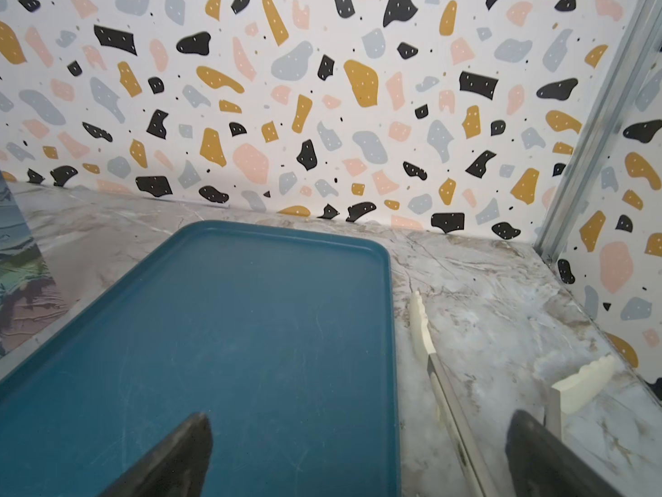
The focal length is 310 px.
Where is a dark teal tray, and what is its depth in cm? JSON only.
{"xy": [243, 328], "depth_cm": 27.3}
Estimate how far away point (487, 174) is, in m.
0.476
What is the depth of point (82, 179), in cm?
51.6
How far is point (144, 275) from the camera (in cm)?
32.0
